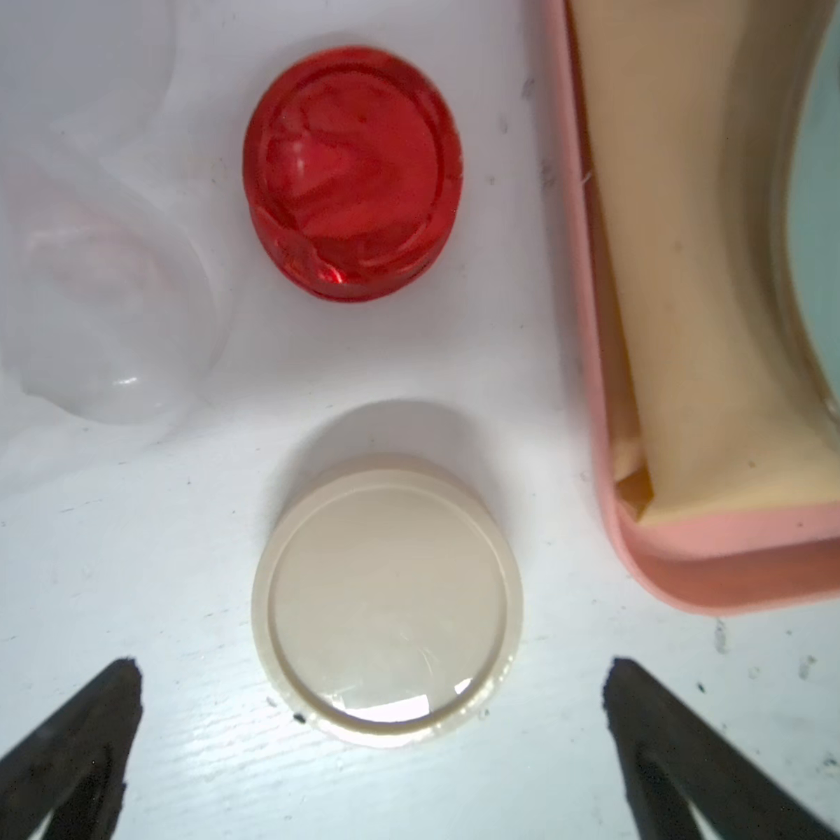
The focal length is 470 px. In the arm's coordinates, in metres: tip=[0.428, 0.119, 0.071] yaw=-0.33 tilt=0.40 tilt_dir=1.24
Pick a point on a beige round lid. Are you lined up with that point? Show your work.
Beige round lid: at (388, 579)
Spot straight below the gripper: (371, 584)
Offset right in the image ≈ 0.005 m
Offset up in the image ≈ 0.002 m
Image right, in the arm's axes = (cos(yaw), sin(yaw)) = (cos(-0.33), sin(-0.33)) = (0.946, -0.324)
Image up, in the arm's axes = (-sin(yaw), cos(yaw)) = (0.324, 0.946)
Move = offset right × image right + offset up × image up = 0.005 × (0.946, -0.324) + 0.002 × (0.324, 0.946) = (0.005, 0.000) m
New position = tip + move = (0.428, 0.119) + (0.005, 0.000) = (0.433, 0.119) m
Length of the move = √(0.005² + 0.000²) = 0.005 m
Lined up (within 0.02 m)? 0.005 < 0.02, so yes
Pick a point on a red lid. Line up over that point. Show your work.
Red lid: at (350, 135)
Spot straight below the gripper: (371, 584)
Offset right in the image ≈ -0.007 m
Offset up in the image ≈ 0.121 m
Image right, in the arm's axes = (cos(yaw), sin(yaw)) = (cos(-0.33), sin(-0.33)) = (0.946, -0.324)
Image up, in the arm's axes = (-sin(yaw), cos(yaw)) = (0.324, 0.946)
Move = offset right × image right + offset up × image up = -0.007 × (0.946, -0.324) + 0.121 × (0.324, 0.946) = (0.033, 0.117) m
New position = tip + move = (0.428, 0.119) + (0.033, 0.117) = (0.461, 0.236) m
Length of the move = √(0.033² + 0.117²) = 0.122 m
Lined up before the move (within 0.02 m)? 0.122 ≥ 0.02, so no
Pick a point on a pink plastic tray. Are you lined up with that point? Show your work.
Pink plastic tray: at (770, 558)
Spot straight below the gripper: (371, 584)
Offset right in the image ≈ 0.128 m
Offset up in the image ≈ 0.005 m
Image right, in the arm's axes = (cos(yaw), sin(yaw)) = (cos(-0.33), sin(-0.33)) = (0.946, -0.324)
Image up, in the arm's axes = (-sin(yaw), cos(yaw)) = (0.324, 0.946)
Move = offset right × image right + offset up × image up = 0.128 × (0.946, -0.324) + 0.005 × (0.324, 0.946) = (0.123, -0.037) m
New position = tip + move = (0.428, 0.119) + (0.123, -0.037) = (0.551, 0.082) m
Length of the move = √(0.123² + (-0.037)²) = 0.128 m
Lined up (within 0.02 m)? 0.128 ≥ 0.02, so no
